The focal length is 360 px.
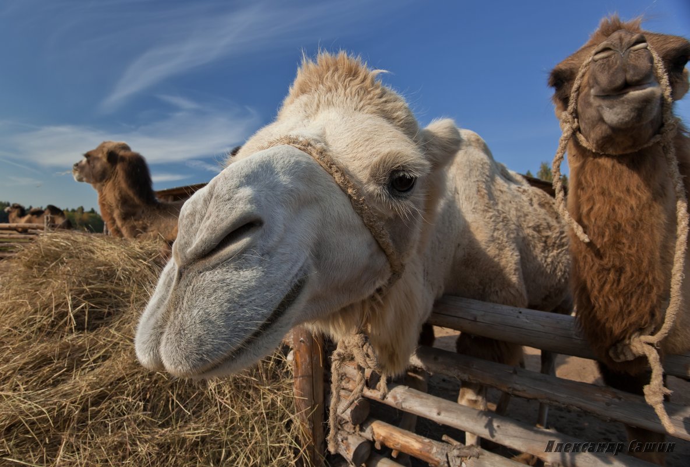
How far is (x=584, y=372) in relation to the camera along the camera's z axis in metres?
6.28

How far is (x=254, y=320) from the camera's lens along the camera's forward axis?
1.09 m

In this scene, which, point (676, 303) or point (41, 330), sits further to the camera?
point (41, 330)

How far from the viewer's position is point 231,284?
40.7 inches

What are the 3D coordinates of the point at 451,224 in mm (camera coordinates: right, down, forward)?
(859, -70, 2930)

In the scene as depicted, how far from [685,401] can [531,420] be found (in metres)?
2.09

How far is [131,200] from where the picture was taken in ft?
27.3

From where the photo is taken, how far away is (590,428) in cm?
446

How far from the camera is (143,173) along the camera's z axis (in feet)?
28.0

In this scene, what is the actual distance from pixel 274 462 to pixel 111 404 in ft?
4.50

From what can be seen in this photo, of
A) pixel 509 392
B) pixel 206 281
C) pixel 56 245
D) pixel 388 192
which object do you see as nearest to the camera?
pixel 206 281

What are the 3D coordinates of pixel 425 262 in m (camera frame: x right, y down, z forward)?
(0.56, 0.20, 2.53)

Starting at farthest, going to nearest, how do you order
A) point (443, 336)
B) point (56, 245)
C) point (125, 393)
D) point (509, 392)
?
point (443, 336) → point (56, 245) → point (125, 393) → point (509, 392)

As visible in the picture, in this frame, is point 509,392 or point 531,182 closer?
point 509,392

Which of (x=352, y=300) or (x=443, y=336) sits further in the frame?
(x=443, y=336)

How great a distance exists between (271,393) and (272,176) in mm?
2428

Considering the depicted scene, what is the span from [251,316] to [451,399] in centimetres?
467

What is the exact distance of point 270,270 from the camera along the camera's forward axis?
1.13 meters

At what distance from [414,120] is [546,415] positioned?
12.9 ft

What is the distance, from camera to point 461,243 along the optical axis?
9.90ft

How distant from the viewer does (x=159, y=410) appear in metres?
2.97

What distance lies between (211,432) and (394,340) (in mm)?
1835

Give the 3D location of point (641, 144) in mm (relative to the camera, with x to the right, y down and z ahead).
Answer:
(1450, -434, 1784)
